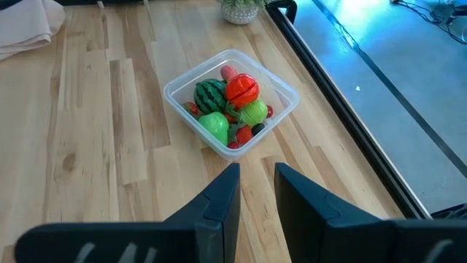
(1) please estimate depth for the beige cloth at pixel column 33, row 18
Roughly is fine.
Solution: 0.47m.
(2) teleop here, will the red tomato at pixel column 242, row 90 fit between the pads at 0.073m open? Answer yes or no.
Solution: Yes.
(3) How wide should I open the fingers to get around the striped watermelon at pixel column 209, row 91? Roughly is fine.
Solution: 0.05m.
